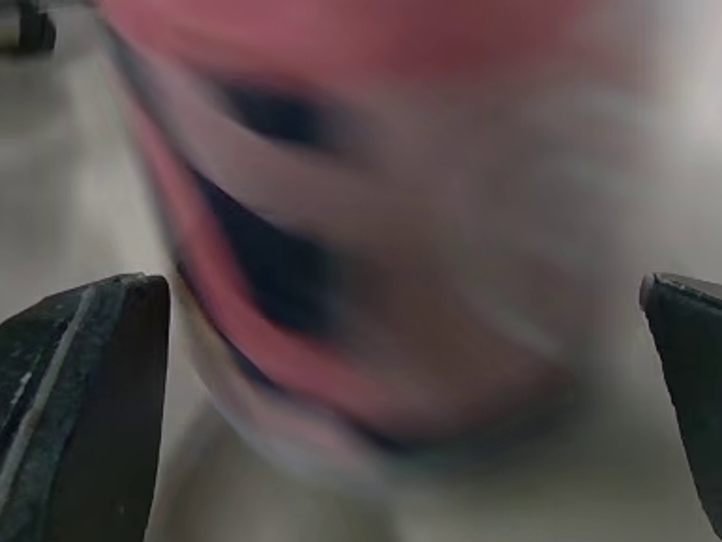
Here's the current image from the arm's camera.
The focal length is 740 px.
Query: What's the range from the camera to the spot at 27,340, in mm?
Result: 70 mm
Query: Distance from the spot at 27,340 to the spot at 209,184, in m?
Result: 0.023 m
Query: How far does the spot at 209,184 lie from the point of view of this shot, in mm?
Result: 76 mm
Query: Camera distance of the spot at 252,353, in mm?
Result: 97 mm
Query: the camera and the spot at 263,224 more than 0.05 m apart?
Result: yes
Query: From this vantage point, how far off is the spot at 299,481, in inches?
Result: 4.2 in
